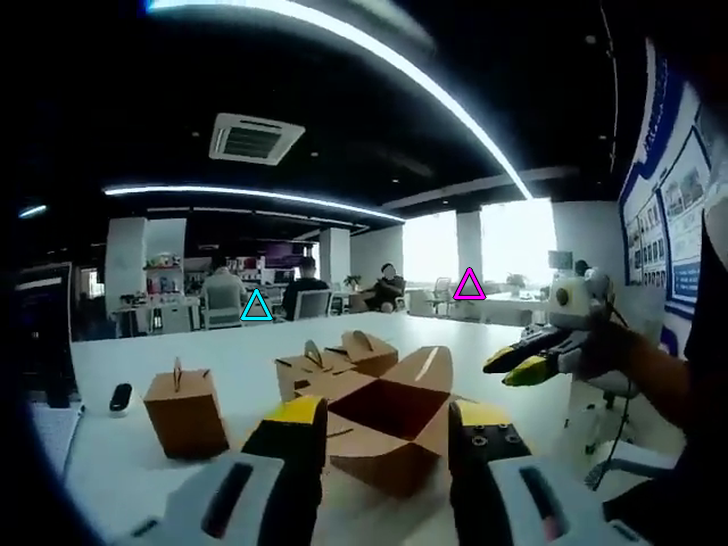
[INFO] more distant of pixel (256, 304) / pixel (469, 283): pixel (469, 283)
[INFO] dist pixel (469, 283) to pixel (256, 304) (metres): 3.84
